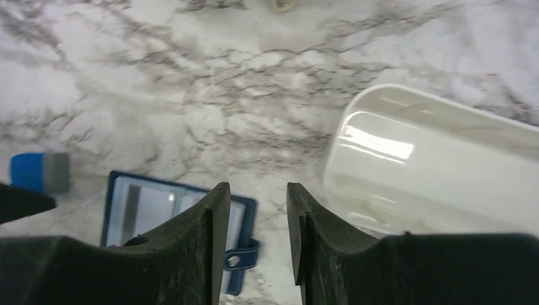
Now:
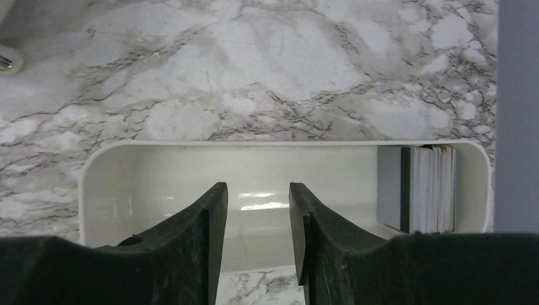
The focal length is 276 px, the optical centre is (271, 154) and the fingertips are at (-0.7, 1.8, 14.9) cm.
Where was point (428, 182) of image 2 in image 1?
out of view
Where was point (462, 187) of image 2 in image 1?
out of view
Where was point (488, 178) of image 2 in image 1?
out of view
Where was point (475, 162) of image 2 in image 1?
out of view
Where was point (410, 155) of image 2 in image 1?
out of view
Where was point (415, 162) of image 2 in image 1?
out of view
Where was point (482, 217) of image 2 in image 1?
out of view
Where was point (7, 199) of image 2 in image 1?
[237, 115]
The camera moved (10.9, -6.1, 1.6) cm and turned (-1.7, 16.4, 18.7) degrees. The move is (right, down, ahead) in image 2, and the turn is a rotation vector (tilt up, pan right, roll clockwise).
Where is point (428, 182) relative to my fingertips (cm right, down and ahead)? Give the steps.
In image 1: out of view, so can't triangulate
Depth by eye ≈ 26.6 cm
Right of the camera = (x - centre x) × depth / focal length = (428 - 271) × 26.6 / 276 = 15.1 cm
Down from the camera = (y - centre y) × depth / focal length = (182 - 154) × 26.6 / 276 = 2.7 cm
Offset = (right, down, depth) - fingertips = (15.1, 2.7, 26.6) - (-0.7, 1.8, 14.9) = (15.8, 0.9, 11.7) cm
Between the fingers? no
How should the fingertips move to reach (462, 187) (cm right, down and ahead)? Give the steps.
In image 1: out of view, so can't triangulate
Depth by eye ≈ 27.2 cm
Right of the camera ≈ 19.0 cm
Down from the camera ≈ 3.3 cm
Offset = (right, down, depth) - fingertips = (19.0, 3.3, 27.2) - (-0.7, 1.8, 14.9) = (19.7, 1.5, 12.3) cm
Between the fingers? no
